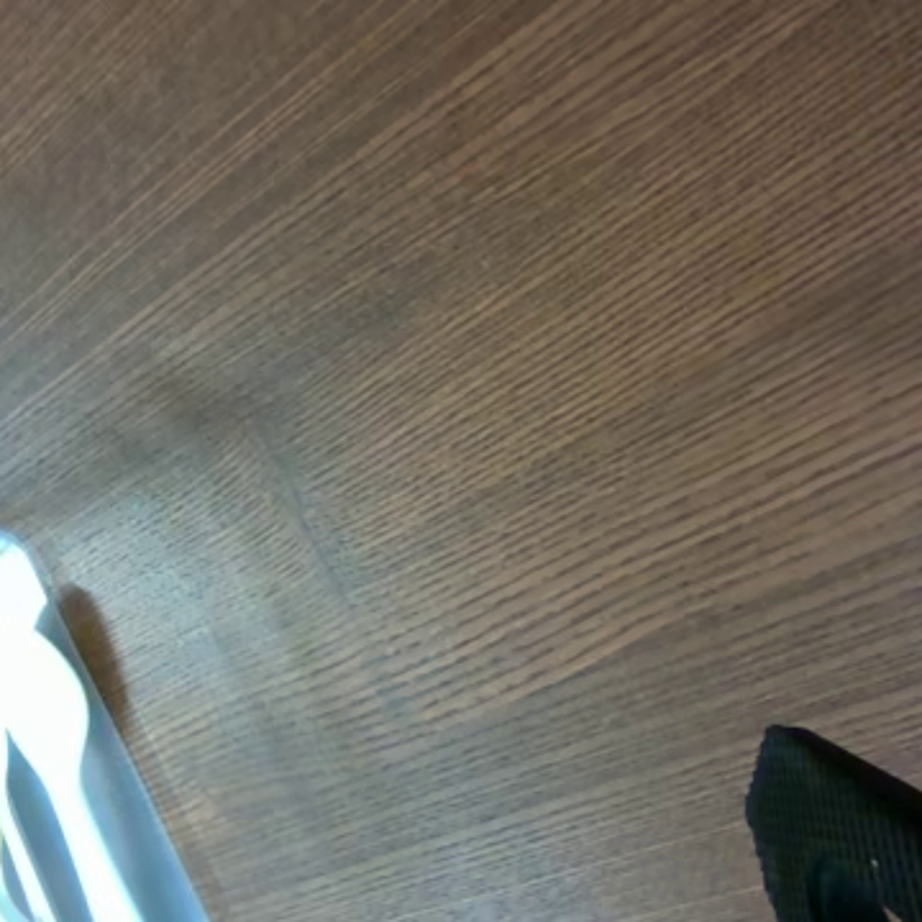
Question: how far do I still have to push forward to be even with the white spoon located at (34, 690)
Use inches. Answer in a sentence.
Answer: I'd say 5.4 inches.

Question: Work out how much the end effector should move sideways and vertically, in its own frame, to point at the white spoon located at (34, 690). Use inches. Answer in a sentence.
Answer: It's 4.0 inches to the left and 4.2 inches down.

